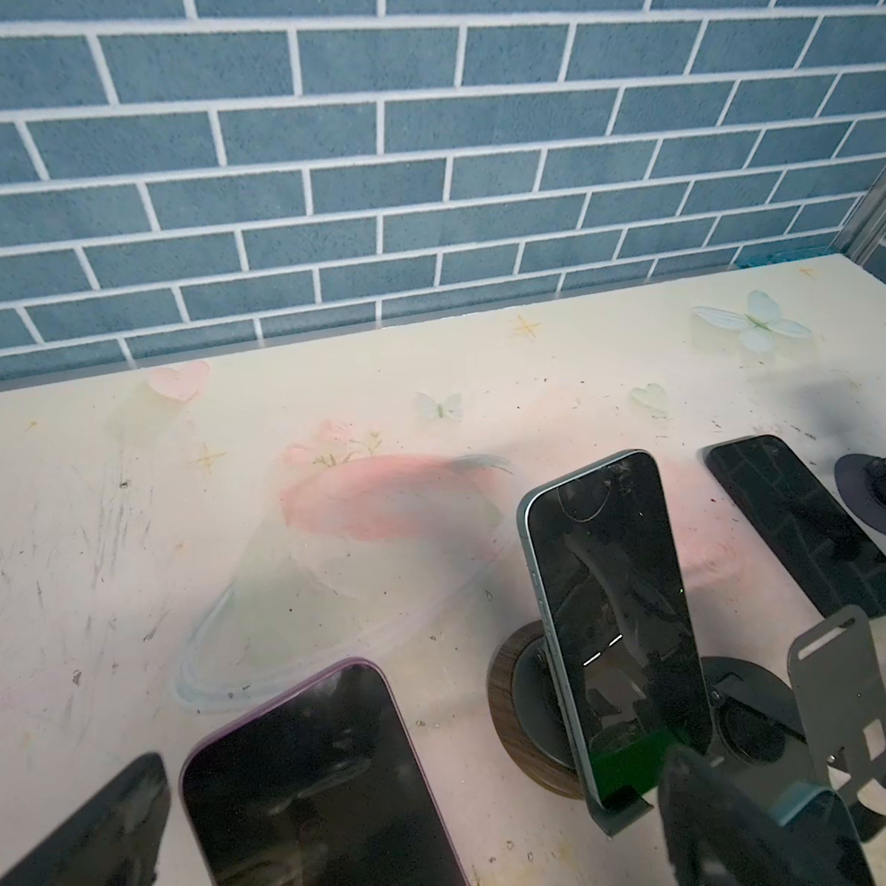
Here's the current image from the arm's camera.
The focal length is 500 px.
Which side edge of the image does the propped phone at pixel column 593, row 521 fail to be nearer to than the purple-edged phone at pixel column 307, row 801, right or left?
left
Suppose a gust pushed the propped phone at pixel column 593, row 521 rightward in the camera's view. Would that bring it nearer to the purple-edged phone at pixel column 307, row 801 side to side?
no
